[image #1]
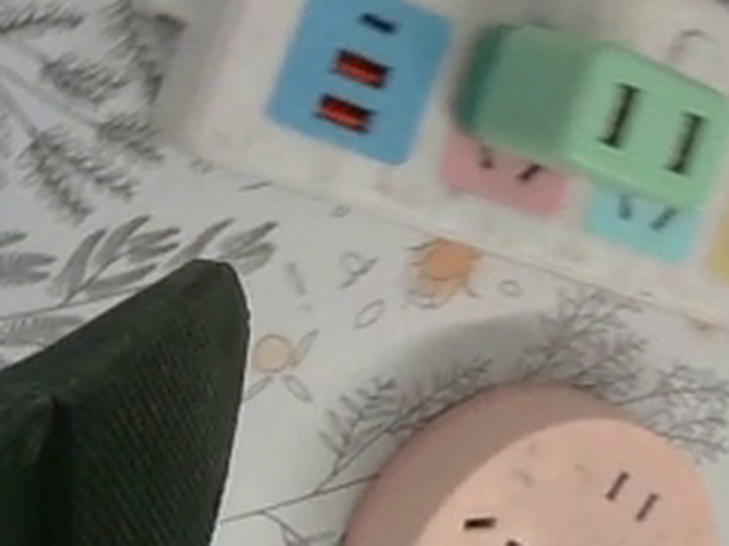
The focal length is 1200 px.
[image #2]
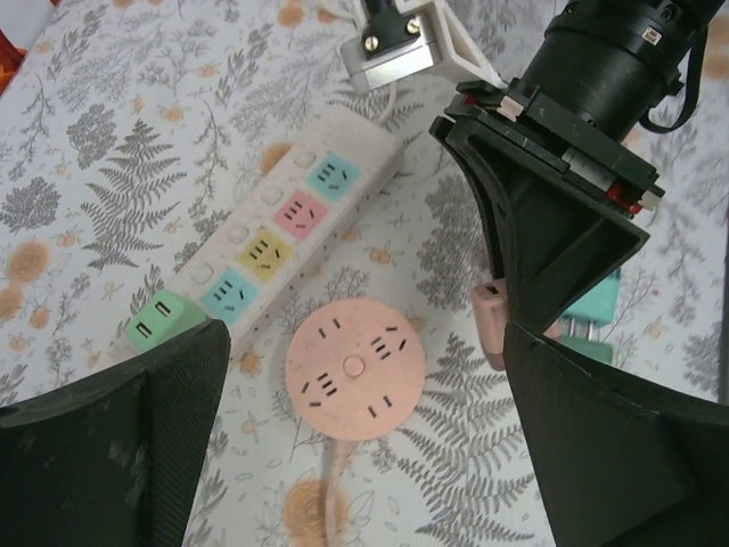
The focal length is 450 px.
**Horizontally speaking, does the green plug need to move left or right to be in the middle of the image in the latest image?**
right

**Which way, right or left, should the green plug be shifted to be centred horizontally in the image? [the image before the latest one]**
left

